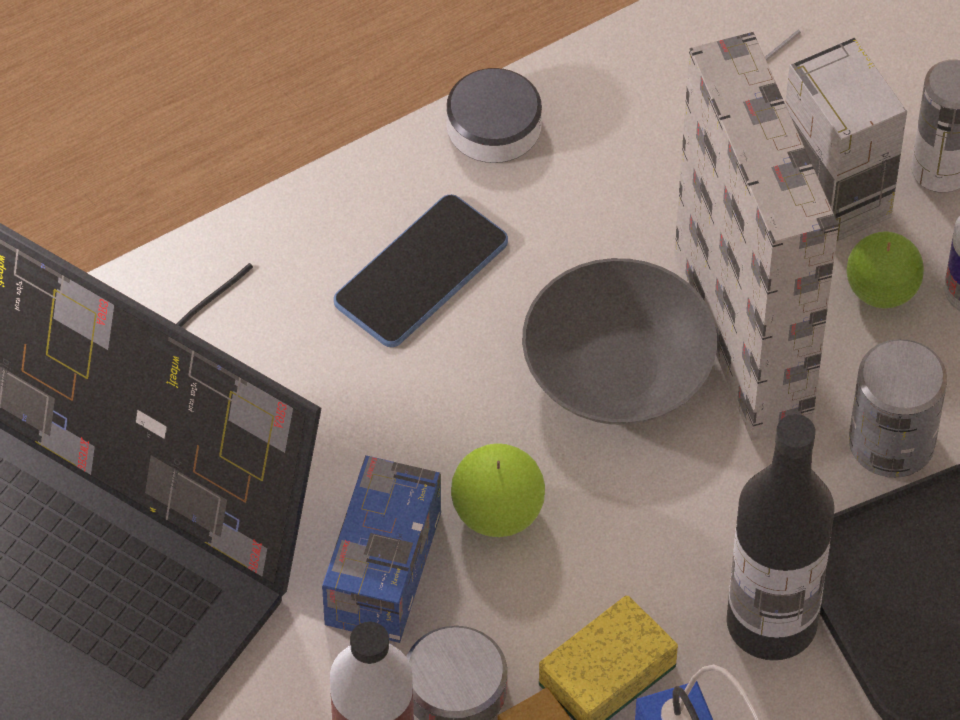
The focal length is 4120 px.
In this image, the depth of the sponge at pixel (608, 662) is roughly 3.36 metres.
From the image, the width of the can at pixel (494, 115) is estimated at 0.08 metres.
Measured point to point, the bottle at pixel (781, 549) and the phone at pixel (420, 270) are 0.51 metres apart.
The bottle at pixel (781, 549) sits 3.25 metres from the camera.
